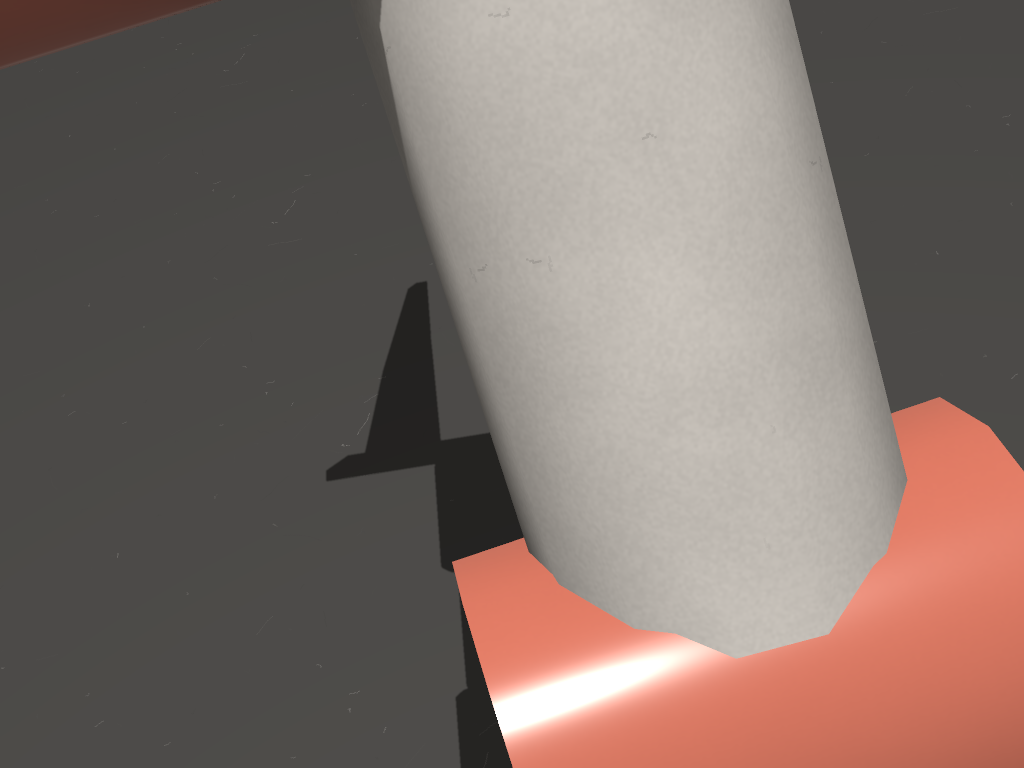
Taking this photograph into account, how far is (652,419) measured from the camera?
6.53 inches

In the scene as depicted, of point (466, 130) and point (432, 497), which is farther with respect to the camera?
point (432, 497)

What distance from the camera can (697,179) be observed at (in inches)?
6.26

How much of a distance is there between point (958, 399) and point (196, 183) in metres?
0.415

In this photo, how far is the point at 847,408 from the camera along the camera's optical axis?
0.565ft

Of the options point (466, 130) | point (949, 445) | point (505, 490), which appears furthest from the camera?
point (505, 490)

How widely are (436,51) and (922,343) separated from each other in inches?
16.21

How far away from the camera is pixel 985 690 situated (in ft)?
0.561

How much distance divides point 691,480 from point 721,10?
55mm

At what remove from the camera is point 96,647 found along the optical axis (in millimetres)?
510

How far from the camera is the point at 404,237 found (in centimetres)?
66.1

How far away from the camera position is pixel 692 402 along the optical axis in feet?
0.541

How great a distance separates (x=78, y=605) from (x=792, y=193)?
16.76 inches

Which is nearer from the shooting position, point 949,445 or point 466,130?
point 466,130

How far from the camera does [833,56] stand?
0.699m

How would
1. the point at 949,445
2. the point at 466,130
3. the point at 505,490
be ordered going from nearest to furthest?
the point at 466,130 < the point at 949,445 < the point at 505,490

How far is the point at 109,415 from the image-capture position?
0.608 metres

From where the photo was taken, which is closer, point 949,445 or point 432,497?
point 949,445

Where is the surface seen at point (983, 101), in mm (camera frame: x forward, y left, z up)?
(645, -218, 130)

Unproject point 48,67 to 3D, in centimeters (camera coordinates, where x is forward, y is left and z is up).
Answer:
(87.8, 29.1, 19.9)

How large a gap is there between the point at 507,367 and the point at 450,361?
0.414 m

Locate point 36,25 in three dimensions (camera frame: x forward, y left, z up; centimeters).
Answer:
(16.4, 5.6, 4.2)

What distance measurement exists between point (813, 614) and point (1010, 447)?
1.135ft
